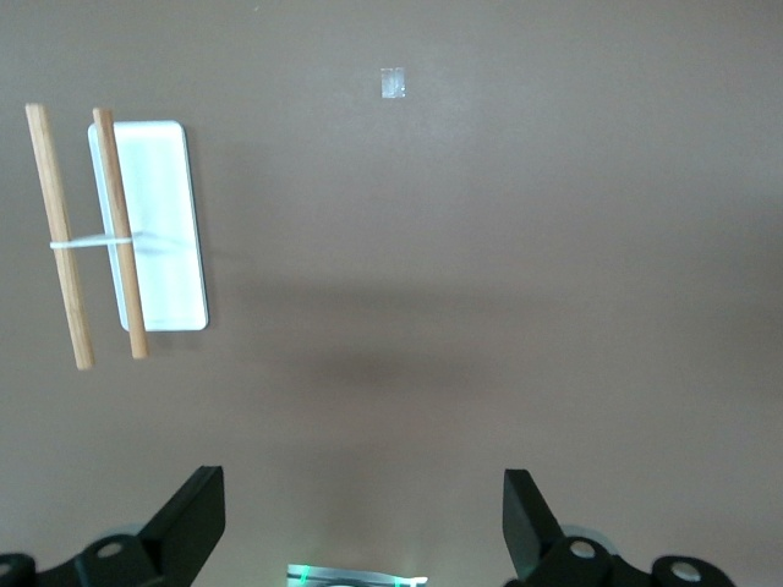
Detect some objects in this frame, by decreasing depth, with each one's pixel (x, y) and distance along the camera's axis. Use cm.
- white rack with wooden dowels: [151, 235]; 54.9 cm
- clear tape piece: [393, 80]; 50.6 cm
- clear tape piece: [92, 240]; 43.9 cm

